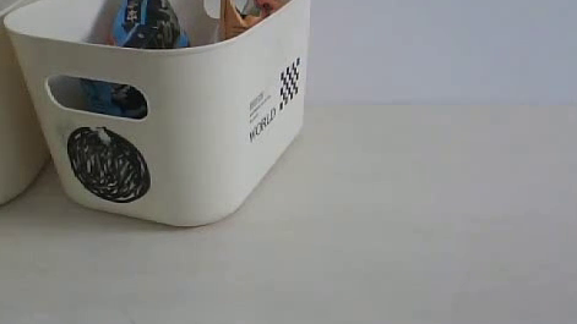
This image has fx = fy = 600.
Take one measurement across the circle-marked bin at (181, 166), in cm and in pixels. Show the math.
Real span ≈ 23.0 cm
Edges: (32, 97), (303, 97)
Span in pixels = 303 − 32 = 271 px
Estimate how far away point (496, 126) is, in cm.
61.9
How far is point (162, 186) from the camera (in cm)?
44.1
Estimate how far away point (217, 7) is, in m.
0.597
